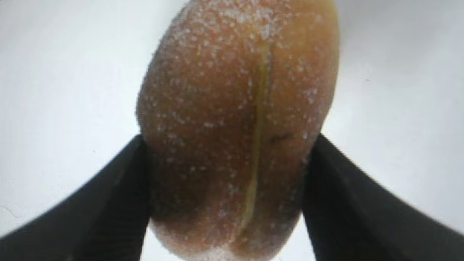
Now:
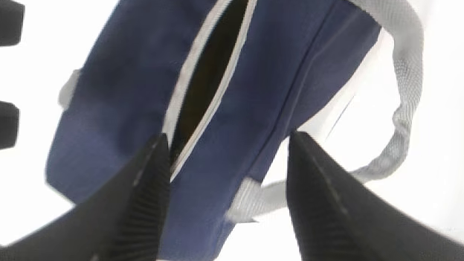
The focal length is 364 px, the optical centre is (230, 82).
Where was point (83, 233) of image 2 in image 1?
on the gripper
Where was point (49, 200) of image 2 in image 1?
out of view
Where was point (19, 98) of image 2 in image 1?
out of view
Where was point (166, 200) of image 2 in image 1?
on the gripper
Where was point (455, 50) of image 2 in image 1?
out of view
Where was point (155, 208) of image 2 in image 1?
on the gripper
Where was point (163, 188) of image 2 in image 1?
on the gripper
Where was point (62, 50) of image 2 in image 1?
out of view
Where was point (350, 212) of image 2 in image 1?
on the gripper
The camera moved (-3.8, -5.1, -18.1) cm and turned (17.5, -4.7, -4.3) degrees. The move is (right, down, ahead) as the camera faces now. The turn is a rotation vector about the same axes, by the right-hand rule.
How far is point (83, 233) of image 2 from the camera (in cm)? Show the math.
In image 1: it moves with the camera, so can't triangulate
Depth ≈ 6.8 cm
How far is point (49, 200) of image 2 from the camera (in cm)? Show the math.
In image 1: out of view, so can't triangulate
Depth ≈ 41.9 cm
